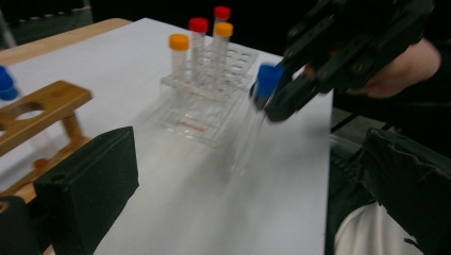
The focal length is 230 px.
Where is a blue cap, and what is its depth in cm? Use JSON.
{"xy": [269, 73], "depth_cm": 15.2}
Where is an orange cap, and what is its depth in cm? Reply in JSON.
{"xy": [179, 39], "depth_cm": 23.5}
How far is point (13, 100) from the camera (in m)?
0.158
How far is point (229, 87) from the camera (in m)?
0.279
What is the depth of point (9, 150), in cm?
15.6
